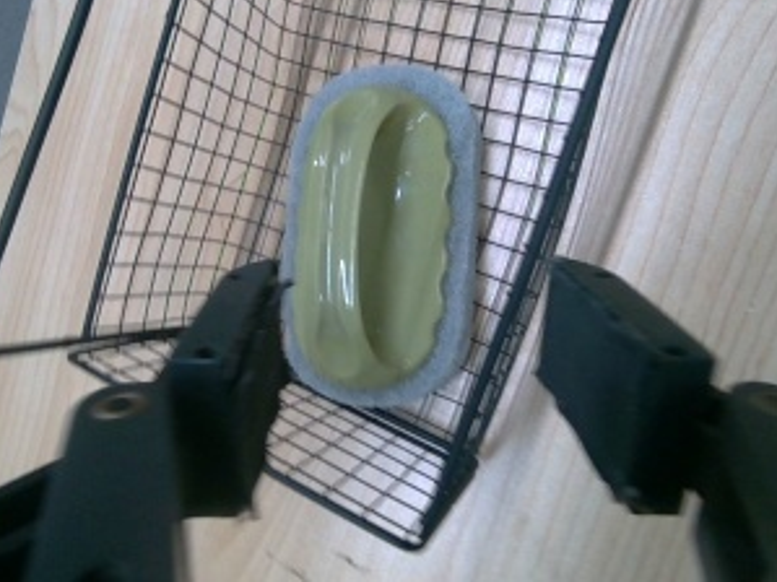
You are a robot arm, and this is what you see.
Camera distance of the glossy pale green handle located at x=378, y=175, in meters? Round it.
Depth: 0.20 meters.
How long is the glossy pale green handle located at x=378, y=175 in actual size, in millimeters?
My estimate is 110 millimeters.
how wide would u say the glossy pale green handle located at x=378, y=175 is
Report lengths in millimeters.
Roughly 53 millimeters.
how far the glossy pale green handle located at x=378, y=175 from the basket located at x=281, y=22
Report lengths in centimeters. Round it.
Just about 12 centimeters.
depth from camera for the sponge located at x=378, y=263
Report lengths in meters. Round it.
The sponge located at x=378, y=263 sits about 0.20 meters away.
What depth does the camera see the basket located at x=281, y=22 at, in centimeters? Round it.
It's about 27 centimeters away.
